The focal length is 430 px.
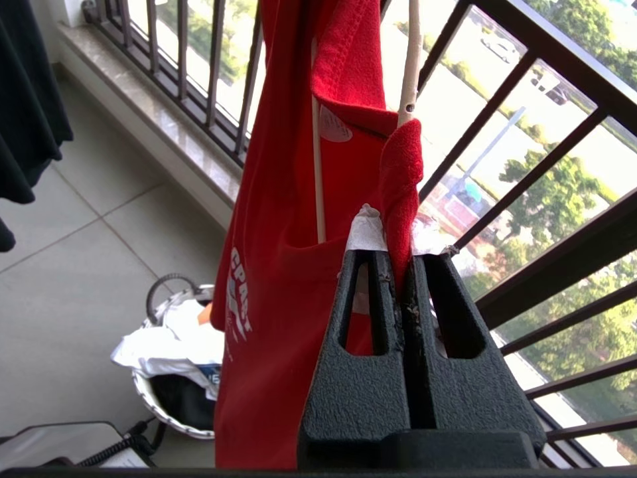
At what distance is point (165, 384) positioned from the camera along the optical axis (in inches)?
36.84

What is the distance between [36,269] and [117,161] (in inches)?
16.96

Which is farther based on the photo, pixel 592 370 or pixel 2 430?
pixel 2 430

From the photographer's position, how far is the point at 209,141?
4.393 ft

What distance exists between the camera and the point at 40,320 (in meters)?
1.236

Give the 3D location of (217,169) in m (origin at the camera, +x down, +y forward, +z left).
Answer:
(-0.203, 1.295, 0.295)

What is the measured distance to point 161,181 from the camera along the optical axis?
150.1 cm

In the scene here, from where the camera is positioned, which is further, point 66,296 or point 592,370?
point 66,296

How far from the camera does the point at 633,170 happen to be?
581 millimetres

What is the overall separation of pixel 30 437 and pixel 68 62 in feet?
4.063

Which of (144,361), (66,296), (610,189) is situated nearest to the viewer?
(610,189)

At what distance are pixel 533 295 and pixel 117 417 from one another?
102.7 cm

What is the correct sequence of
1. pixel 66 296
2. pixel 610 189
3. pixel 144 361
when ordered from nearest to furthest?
pixel 610 189
pixel 144 361
pixel 66 296

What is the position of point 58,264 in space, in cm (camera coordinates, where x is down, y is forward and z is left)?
(7.4, 131.8, 75.3)

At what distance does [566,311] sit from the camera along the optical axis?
73.9 cm

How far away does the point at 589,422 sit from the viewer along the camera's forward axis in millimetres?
828

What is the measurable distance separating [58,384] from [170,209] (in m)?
0.582

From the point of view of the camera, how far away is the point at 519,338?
32.30 inches

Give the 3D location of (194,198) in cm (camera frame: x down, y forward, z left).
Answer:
(-13.4, 145.6, 40.8)

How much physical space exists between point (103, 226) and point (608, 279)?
1.353m

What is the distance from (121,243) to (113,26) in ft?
2.431

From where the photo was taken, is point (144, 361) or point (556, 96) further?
point (144, 361)

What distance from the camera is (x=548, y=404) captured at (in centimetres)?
88.9
